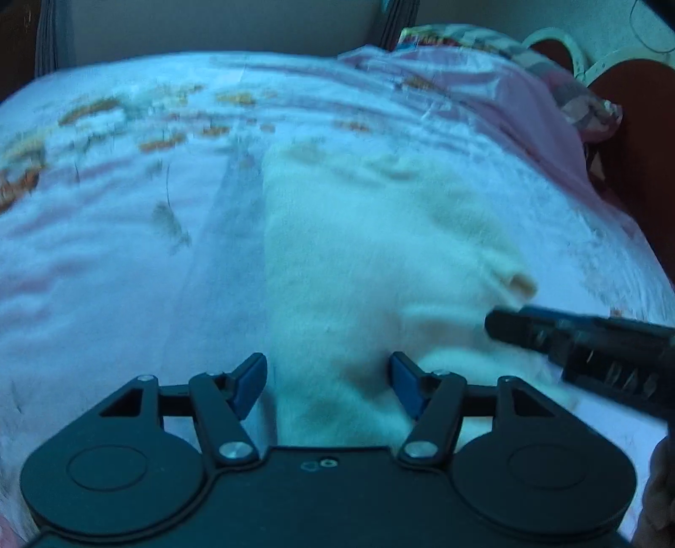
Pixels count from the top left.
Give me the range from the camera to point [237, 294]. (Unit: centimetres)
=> 19
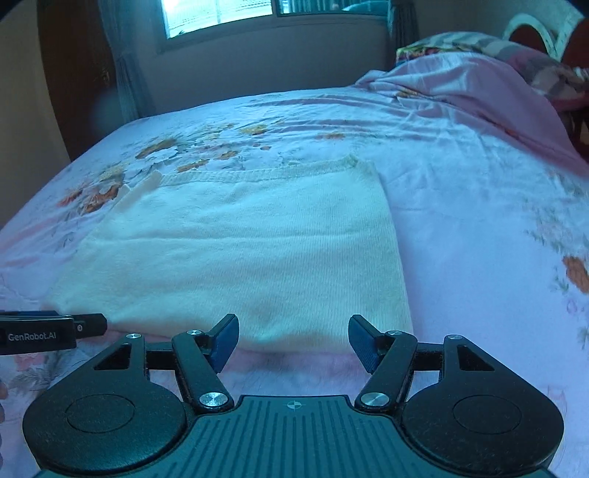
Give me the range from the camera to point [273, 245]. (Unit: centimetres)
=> 27
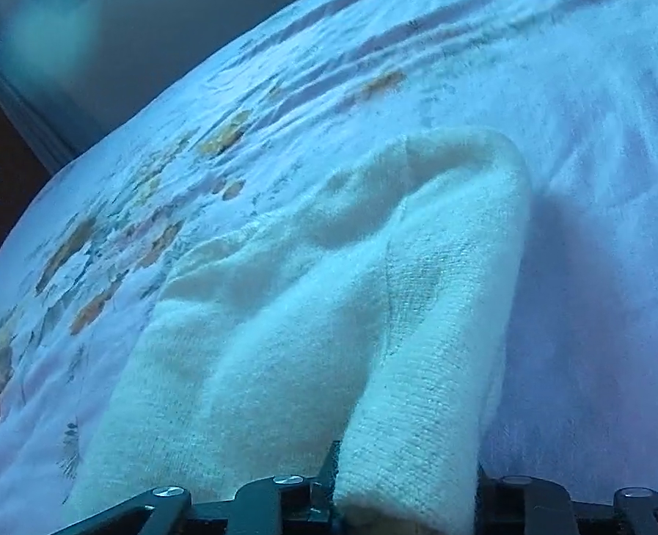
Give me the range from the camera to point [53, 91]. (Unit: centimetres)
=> 179
